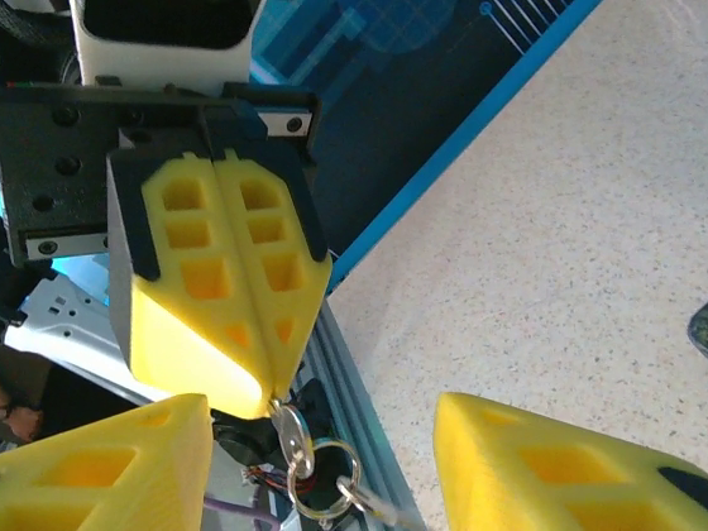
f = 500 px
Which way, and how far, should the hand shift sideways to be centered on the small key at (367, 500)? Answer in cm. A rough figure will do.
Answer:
right: 5 centimetres
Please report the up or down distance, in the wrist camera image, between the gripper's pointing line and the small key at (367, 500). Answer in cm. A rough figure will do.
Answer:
down: 34 centimetres
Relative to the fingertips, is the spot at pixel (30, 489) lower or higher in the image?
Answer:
lower
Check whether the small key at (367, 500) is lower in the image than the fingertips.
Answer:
yes
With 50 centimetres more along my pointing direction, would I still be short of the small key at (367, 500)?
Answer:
no
